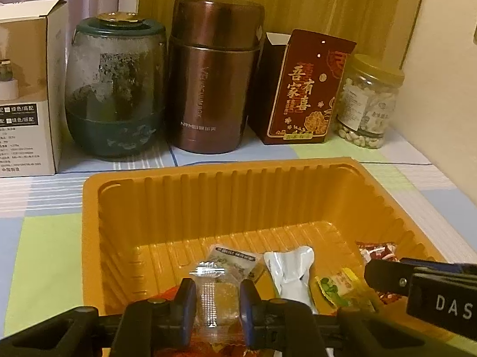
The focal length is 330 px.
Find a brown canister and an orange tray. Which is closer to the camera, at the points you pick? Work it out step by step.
Brown canister: at (213, 76), depth ≈ 37.0 cm
Orange tray: at (95, 209), depth ≈ 23.2 cm
Compare the depths: 23.2 < 37.0
Answer: orange tray
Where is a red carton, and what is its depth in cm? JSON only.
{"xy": [306, 89], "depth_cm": 42.2}
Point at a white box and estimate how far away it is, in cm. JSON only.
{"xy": [0, 98], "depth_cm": 27.0}
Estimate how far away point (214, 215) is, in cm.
30.4
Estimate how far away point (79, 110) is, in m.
0.35
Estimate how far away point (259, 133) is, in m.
0.47
